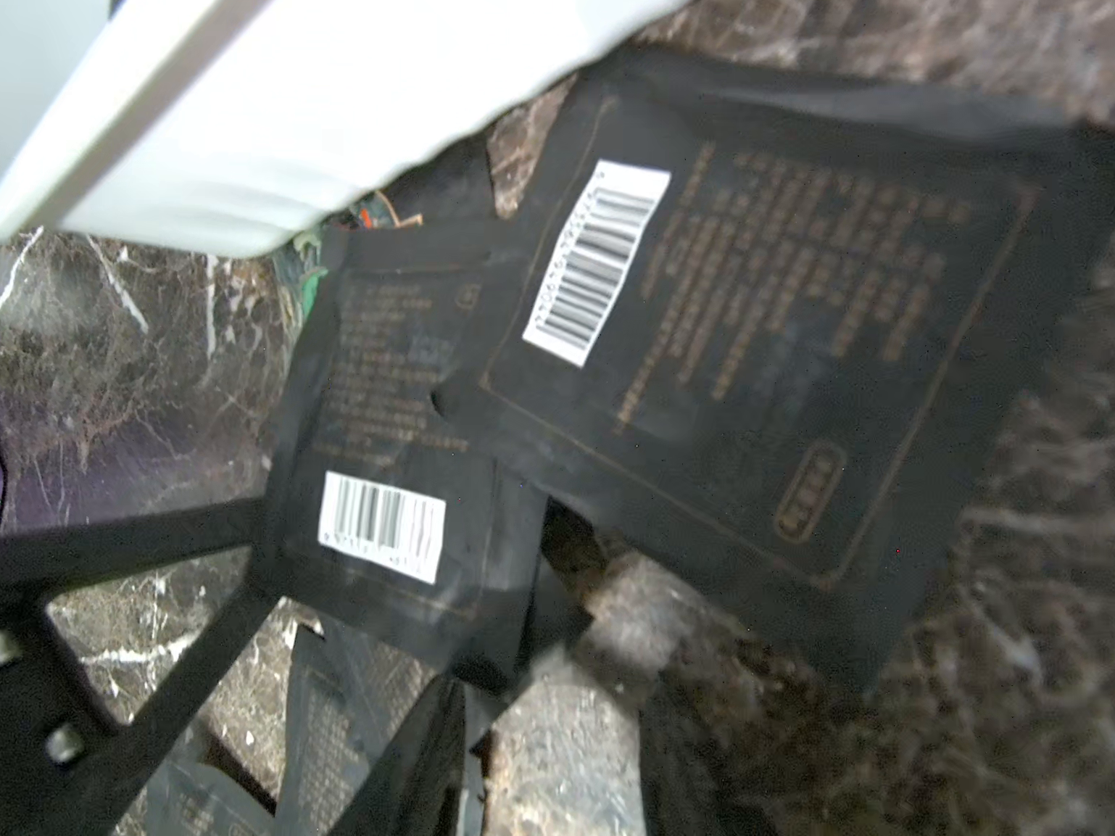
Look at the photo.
<question>Across, is the black bag located at (816, 251) bigger than 20 cm?</question>
<answer>no</answer>
<question>what is distance of the black bag located at (816, 251) to the camera
Report lengths in centimetres. Round it. Reply in plain English.</question>
<answer>Estimated at 8 cm.</answer>
